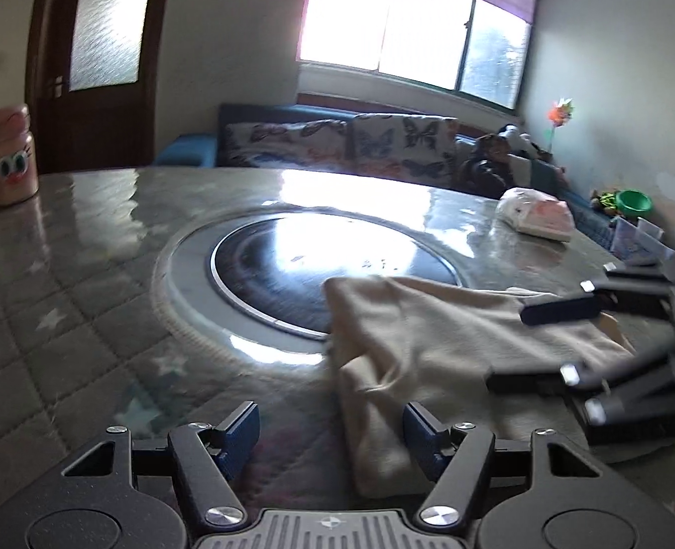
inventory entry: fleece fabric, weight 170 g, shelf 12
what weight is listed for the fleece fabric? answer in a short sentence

the listed weight is 170 g.

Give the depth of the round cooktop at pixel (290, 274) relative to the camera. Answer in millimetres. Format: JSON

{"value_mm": 306}

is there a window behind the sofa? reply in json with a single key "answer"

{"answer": "yes"}

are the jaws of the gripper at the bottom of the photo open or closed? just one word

open

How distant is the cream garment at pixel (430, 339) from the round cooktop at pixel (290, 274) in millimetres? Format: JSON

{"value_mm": 142}

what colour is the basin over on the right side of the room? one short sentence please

the basin is green.

